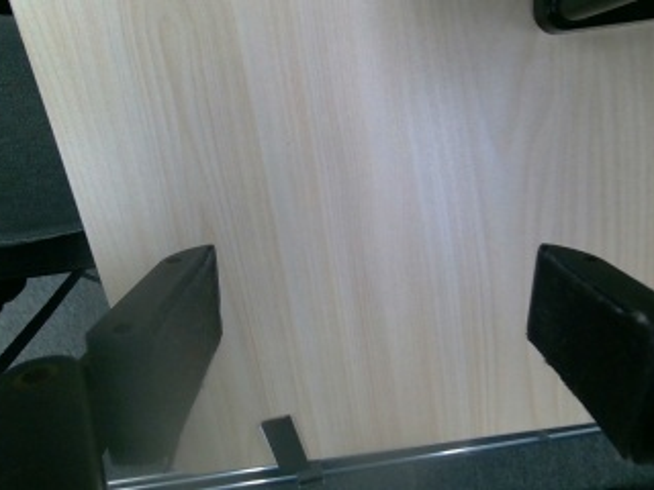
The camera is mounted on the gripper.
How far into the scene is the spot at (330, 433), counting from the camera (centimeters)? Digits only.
30.1
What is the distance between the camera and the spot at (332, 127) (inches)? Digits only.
9.4
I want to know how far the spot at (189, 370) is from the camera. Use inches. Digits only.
3.3
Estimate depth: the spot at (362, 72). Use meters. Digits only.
0.231
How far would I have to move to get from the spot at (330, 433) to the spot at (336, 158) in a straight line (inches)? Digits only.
7.3
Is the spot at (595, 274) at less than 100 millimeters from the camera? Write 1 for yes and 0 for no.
1
